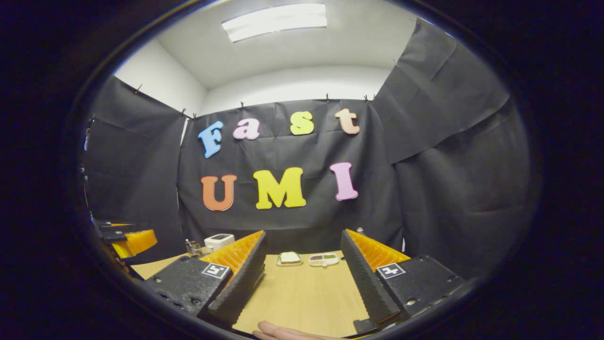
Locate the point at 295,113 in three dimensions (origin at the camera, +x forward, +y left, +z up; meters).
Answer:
(1.279, 0.071, 0.624)

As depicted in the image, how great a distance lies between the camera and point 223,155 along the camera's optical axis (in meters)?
1.12

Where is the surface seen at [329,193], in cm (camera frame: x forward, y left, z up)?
(105.7, -18.6, -15.9)

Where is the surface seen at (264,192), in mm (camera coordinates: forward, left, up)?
(1068, 275, -159)

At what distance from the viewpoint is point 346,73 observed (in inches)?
87.99

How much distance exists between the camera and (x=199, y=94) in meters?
2.12

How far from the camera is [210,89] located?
7.785 feet

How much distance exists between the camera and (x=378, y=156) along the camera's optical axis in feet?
3.60

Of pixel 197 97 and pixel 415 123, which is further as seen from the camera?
pixel 197 97

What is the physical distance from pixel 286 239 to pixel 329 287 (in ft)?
1.91

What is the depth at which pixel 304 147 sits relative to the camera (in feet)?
3.82

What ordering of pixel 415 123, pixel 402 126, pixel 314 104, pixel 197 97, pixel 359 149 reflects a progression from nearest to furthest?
pixel 415 123
pixel 402 126
pixel 359 149
pixel 314 104
pixel 197 97

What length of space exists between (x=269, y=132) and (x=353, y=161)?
2.403ft

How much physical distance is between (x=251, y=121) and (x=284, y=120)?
298mm

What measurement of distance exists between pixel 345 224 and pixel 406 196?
497mm

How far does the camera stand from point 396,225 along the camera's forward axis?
2.976ft

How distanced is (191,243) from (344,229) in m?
1.05

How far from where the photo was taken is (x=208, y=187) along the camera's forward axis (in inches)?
40.65

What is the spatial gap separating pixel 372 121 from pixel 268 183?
1.09 metres

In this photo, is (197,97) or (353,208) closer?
(353,208)

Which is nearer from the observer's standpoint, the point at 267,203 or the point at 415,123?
the point at 415,123

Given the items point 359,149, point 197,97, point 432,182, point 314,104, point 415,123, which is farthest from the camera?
point 197,97

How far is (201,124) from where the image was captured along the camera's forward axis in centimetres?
123.3
